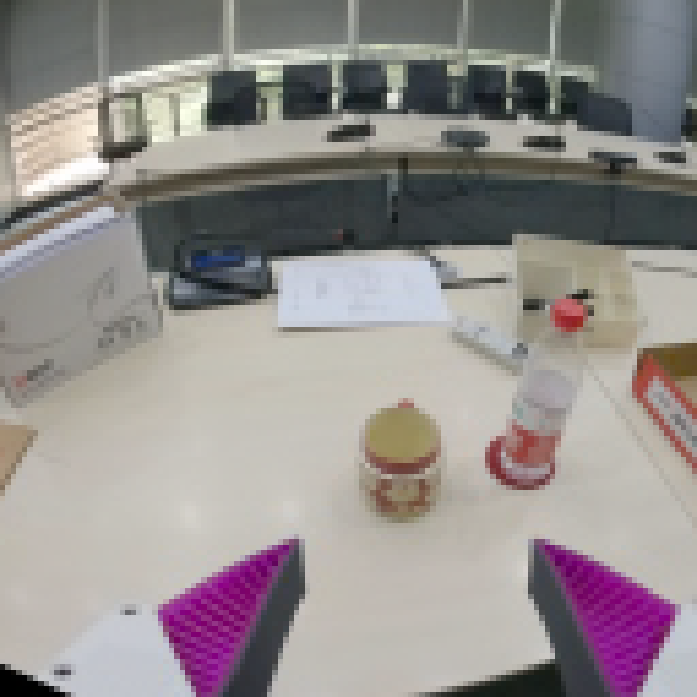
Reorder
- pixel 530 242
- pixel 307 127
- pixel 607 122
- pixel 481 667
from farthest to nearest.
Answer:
1. pixel 607 122
2. pixel 307 127
3. pixel 530 242
4. pixel 481 667

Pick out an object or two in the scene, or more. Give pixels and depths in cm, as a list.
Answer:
- pale table (193, 443): 58.7 cm
- short cup (400, 454): 44.4 cm

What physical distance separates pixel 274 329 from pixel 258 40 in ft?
15.785

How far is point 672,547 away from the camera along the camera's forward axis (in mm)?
411

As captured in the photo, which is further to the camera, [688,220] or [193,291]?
[688,220]

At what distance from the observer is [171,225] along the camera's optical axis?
2.243 metres

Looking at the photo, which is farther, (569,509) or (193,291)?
(193,291)

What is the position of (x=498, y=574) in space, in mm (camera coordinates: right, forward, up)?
(144, 422, -227)

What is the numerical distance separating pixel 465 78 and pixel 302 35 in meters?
1.926

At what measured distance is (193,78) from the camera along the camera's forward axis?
4.238 metres

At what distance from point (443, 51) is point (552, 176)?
13.155 feet

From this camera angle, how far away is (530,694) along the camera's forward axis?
971 mm

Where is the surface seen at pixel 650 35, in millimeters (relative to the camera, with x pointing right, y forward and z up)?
(2597, 2951, 2967)

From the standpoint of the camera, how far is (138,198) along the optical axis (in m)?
1.763

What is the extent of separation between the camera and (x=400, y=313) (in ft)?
2.626

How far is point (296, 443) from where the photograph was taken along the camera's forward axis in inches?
23.00

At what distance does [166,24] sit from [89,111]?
47.37 inches

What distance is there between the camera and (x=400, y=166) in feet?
6.152
